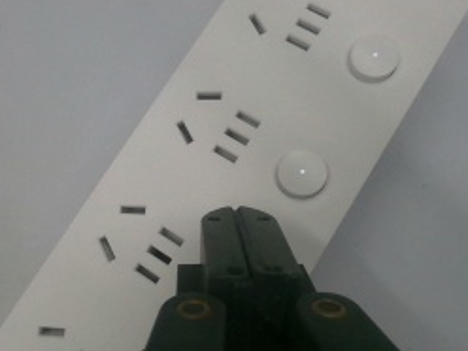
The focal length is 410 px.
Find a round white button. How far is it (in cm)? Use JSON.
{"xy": [302, 172], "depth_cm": 11.7}
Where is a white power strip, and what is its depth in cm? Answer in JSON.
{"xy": [265, 133], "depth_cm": 12.2}
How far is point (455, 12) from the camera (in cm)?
12.2
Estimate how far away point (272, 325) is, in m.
0.074
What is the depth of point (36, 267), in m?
0.153
